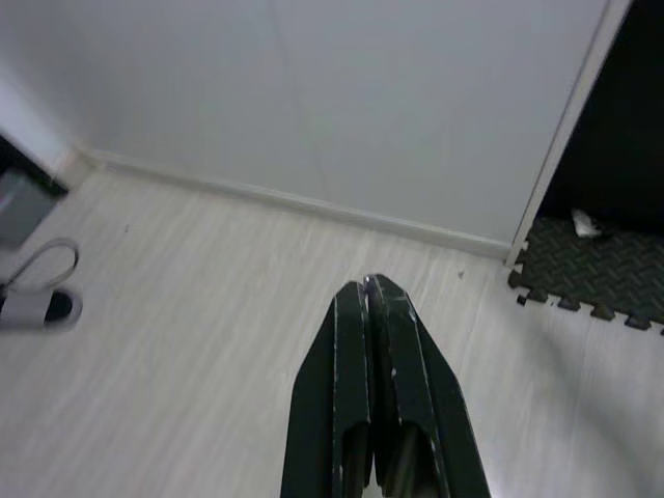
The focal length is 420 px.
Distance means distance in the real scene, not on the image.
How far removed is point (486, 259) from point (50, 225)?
108.6cm

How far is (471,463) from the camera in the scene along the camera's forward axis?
6.2 centimetres

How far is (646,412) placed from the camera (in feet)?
2.152

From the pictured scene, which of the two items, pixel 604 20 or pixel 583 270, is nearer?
pixel 604 20

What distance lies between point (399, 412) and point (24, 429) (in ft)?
3.519

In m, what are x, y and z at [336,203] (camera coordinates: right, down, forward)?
(-0.006, -0.104, 0.895)

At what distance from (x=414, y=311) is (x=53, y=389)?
103.8cm

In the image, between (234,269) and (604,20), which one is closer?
(604,20)

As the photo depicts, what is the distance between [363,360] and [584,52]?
49.1cm

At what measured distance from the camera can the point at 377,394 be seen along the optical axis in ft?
0.239

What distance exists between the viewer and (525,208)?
0.684 metres

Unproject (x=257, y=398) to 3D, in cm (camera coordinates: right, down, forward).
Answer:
(-15.0, 26.7, 77.8)

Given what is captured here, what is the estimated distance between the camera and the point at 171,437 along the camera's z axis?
2.559 ft

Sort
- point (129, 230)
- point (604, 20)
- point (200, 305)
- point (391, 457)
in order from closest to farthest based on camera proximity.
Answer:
point (391, 457) → point (604, 20) → point (200, 305) → point (129, 230)

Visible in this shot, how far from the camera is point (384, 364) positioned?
0.243ft

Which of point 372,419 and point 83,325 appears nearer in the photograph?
point 372,419

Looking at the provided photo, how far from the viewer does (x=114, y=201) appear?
1.086 metres

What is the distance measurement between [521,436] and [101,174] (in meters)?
1.163

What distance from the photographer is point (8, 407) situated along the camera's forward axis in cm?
88.3

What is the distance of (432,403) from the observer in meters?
0.068

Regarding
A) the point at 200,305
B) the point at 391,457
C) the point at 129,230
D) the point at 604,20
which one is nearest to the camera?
the point at 391,457

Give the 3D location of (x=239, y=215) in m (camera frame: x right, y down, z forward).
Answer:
(-0.232, -0.088, 0.976)

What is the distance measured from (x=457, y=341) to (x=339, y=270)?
265 millimetres
